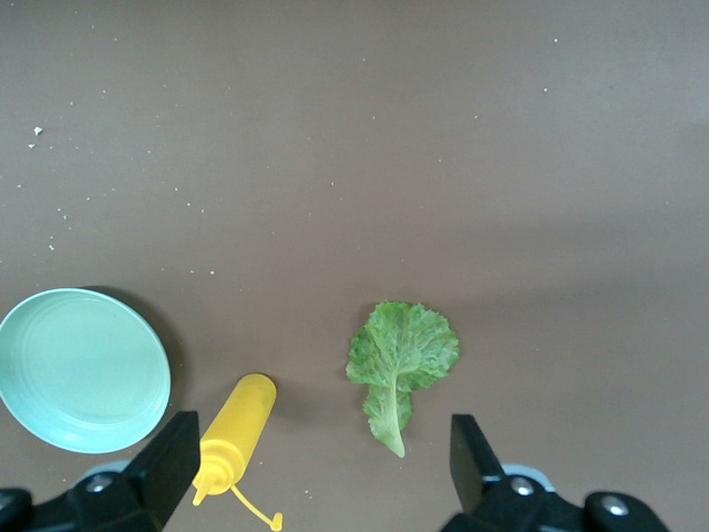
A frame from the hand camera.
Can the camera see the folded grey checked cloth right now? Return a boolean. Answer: false
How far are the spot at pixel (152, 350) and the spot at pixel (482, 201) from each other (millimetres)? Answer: about 397 mm
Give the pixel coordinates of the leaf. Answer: (400, 361)
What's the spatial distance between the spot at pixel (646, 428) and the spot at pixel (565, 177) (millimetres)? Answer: about 310 mm
